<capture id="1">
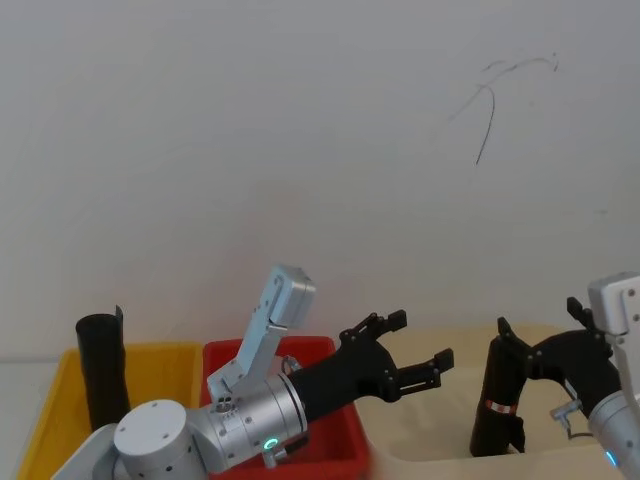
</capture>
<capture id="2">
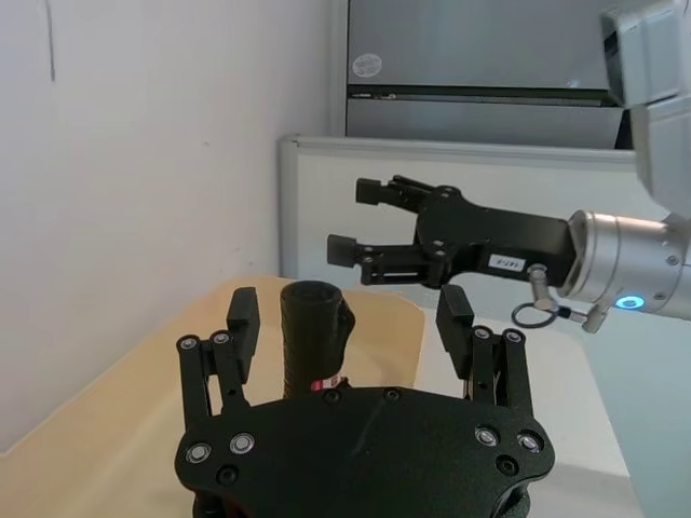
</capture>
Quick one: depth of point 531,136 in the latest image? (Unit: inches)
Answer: 47.1
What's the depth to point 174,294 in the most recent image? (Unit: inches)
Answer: 21.8
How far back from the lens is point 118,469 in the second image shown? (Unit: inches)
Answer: 15.1
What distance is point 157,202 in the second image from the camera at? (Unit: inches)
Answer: 19.6
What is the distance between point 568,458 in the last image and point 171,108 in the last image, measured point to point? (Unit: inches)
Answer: 24.0
